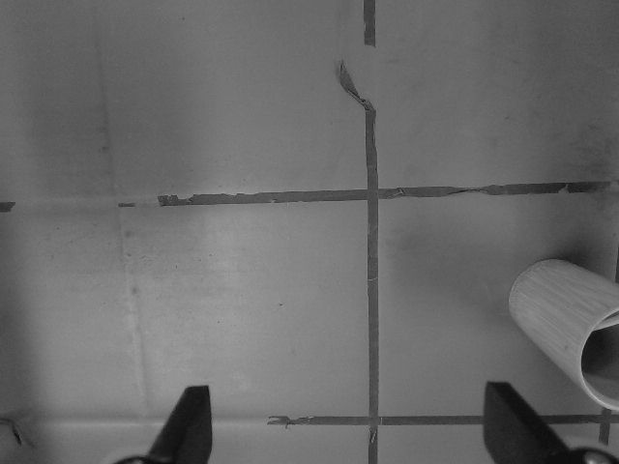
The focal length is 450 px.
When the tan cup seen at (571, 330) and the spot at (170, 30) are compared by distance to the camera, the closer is the tan cup seen at (571, 330).
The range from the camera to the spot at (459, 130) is 41.0 centimeters.
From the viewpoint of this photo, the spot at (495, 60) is 39.7 centimeters away.
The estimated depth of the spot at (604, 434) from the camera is 45.7 centimeters.
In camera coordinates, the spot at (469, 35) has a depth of 39.5 centimeters.
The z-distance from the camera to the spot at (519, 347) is 44.5 centimeters.
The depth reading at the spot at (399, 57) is 40.1 centimeters.
